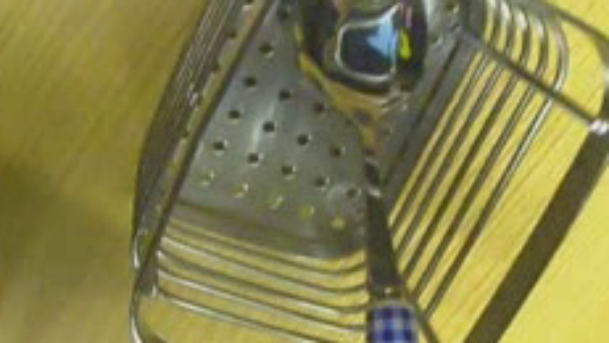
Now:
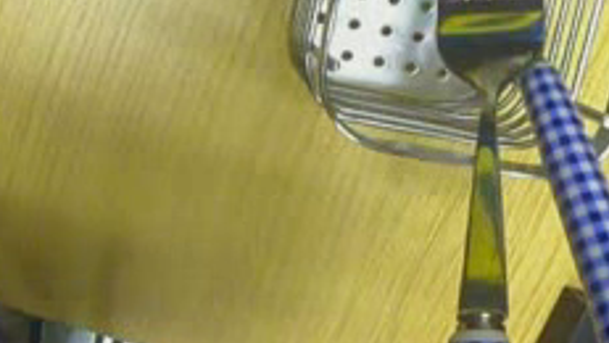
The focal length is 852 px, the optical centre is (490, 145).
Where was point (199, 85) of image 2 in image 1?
[54, 156]
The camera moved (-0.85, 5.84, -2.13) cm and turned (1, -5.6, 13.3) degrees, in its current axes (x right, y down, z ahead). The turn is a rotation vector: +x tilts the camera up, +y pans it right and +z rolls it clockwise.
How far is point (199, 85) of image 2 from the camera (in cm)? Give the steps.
In image 1: (54, 156)
Lens distortion: too large to triangulate
Estimated depth ≈ 26.8 cm
